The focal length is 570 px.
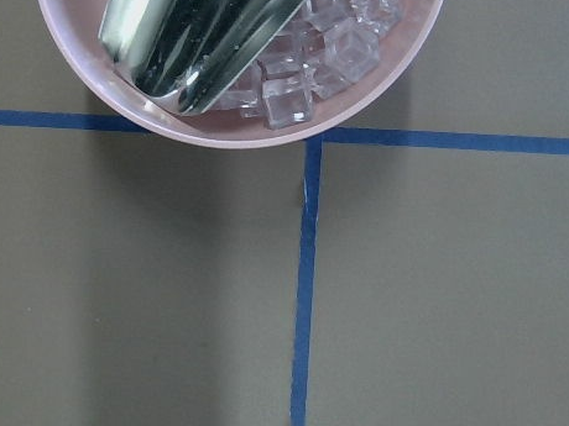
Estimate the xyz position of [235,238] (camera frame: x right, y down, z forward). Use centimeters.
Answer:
(-3.1, 1.7, 36.6)

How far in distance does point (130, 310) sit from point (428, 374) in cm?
19.4

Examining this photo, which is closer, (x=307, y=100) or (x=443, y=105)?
(x=307, y=100)

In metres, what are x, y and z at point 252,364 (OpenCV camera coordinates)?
(-0.020, 0.097, 0.369)

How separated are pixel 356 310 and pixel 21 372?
22.3 cm

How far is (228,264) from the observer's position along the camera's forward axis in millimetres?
366

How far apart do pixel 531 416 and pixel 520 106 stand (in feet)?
0.633

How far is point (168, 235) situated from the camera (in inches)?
14.39

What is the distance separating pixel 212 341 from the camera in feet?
1.207

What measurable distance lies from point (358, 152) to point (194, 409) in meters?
0.195

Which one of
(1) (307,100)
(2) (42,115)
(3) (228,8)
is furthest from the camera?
(2) (42,115)

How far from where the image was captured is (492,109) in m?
0.364

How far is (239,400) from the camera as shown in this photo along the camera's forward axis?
0.369 metres

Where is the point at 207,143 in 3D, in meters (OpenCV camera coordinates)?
(-0.036, -0.033, 0.266)

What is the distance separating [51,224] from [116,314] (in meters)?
0.073

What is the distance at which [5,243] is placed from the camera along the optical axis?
36.5 centimetres

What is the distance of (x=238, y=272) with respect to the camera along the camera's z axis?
1.203 ft

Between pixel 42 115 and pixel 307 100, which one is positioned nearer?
pixel 307 100

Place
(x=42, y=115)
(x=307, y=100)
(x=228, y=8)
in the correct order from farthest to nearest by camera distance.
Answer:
(x=42, y=115) → (x=307, y=100) → (x=228, y=8)

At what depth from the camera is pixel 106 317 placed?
367 mm

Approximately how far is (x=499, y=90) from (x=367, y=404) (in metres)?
0.213

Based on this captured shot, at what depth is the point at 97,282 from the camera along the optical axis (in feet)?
1.202

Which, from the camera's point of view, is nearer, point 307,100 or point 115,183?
point 307,100
